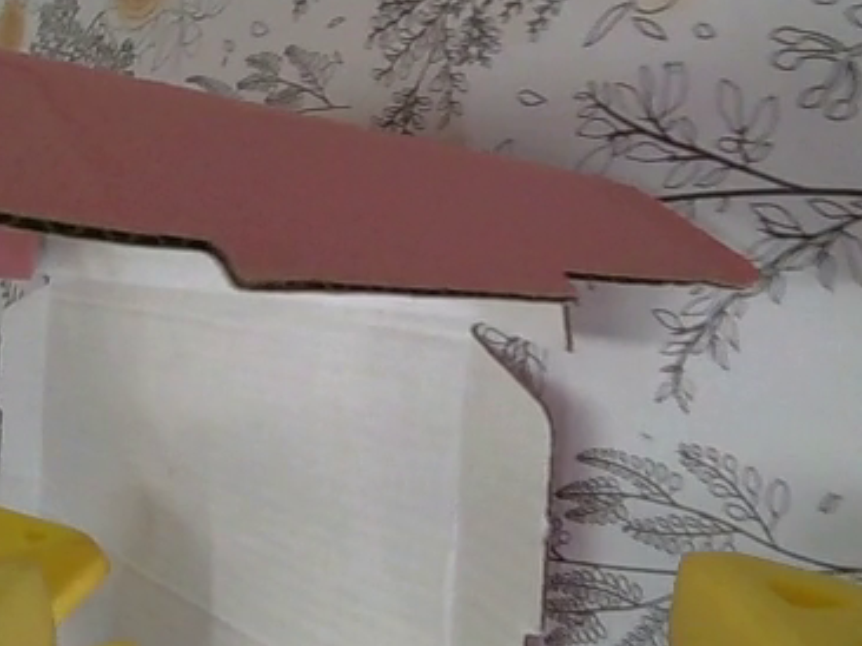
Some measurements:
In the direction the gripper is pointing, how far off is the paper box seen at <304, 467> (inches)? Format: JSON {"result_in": 3.7}
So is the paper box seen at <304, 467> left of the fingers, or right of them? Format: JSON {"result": "left"}
